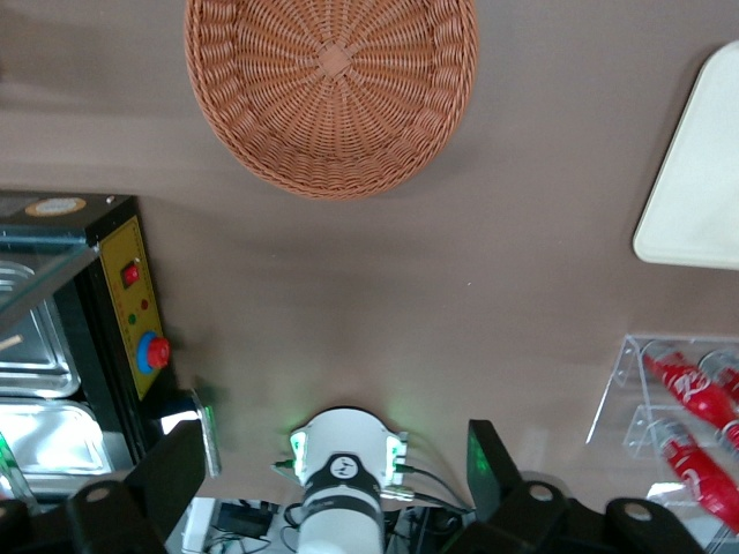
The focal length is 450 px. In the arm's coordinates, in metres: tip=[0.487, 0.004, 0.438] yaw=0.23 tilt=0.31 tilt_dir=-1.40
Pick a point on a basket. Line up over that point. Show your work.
Basket: at (335, 97)
Spot straight below the gripper: (365, 170)
Gap right in the picture ~ -0.033 m
Gap up in the picture ~ 0.079 m
Picture right, in the arm's axes = (cos(yaw), sin(yaw)) = (cos(0.23), sin(0.23)) = (0.974, 0.228)
Picture up, in the arm's axes = (-sin(yaw), cos(yaw)) = (-0.228, 0.974)
Move = gap right * picture right + gap up * picture up = -0.033 * (0.974, 0.228) + 0.079 * (-0.228, 0.974) = (-0.050, 0.069) m
Goal = tip + move = (0.487, 0.004) + (-0.050, 0.069) = (0.437, 0.073) m
Distance to move = sqrt((-0.050)**2 + 0.069**2) = 0.085 m
Lined up already (within 0.02 m)? 0.085 >= 0.02, so no
